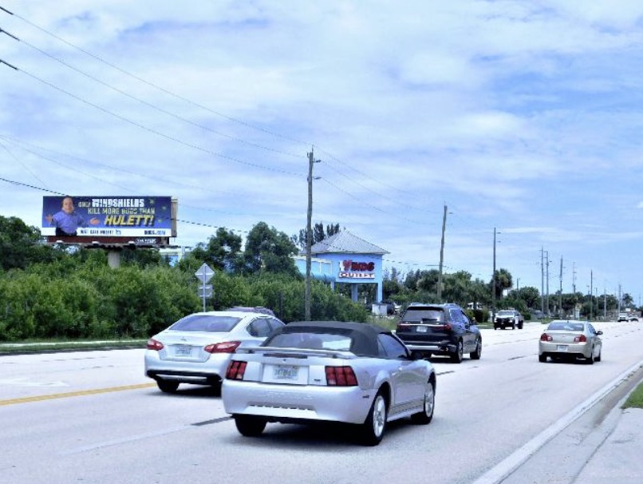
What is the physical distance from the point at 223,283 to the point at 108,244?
17635 millimetres

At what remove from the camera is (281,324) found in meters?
18.0

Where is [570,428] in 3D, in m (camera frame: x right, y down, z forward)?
(3.58, 2.68, 13.42)

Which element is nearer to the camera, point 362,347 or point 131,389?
point 362,347

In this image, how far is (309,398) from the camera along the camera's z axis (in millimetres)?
10578

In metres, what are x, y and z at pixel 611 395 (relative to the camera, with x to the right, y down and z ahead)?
(5.88, 3.11, 18.89)

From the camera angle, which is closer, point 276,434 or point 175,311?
point 276,434

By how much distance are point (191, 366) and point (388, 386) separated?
5.34 metres

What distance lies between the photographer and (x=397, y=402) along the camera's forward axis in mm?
11922

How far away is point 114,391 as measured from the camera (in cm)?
1672

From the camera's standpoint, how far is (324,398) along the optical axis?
10.5m

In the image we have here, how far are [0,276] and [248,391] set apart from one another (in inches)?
1475

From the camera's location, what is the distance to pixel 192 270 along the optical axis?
62.8 meters

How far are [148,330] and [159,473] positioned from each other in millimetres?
39719

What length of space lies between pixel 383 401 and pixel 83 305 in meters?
34.5

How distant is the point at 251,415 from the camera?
10922 mm

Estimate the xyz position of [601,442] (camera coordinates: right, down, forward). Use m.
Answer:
(3.55, 2.55, 11.82)

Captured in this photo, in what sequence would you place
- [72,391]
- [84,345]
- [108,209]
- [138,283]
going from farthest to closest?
[108,209]
[138,283]
[84,345]
[72,391]

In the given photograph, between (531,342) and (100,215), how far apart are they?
33.9 meters

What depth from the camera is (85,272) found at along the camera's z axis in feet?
159

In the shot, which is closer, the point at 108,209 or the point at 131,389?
the point at 131,389

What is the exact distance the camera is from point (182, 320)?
1709 centimetres

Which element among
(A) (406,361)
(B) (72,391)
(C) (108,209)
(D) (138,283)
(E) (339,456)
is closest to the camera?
(E) (339,456)
